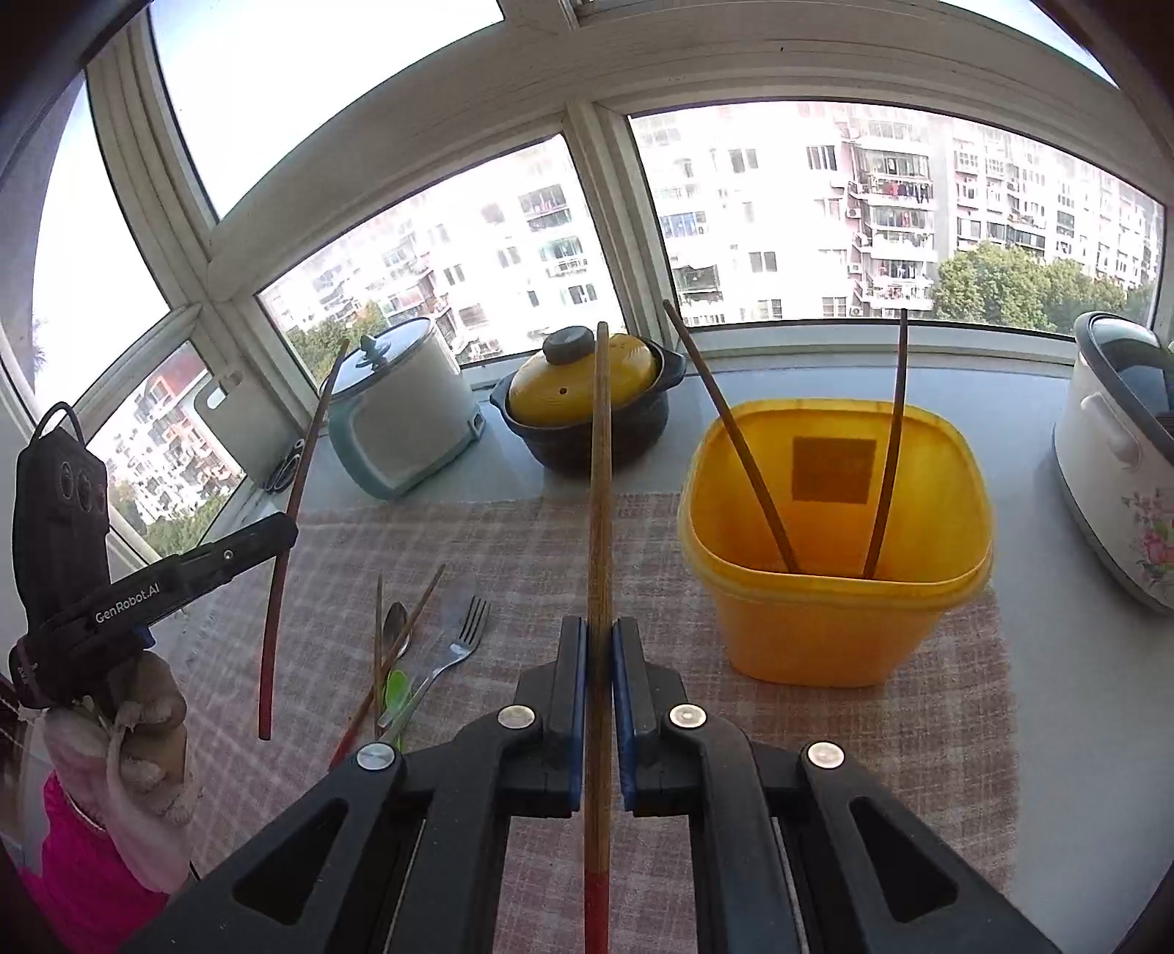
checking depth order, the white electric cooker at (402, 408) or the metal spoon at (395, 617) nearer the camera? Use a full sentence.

Looking at the white electric cooker at (402, 408) and the metal spoon at (395, 617), the camera sits closer to the metal spoon.

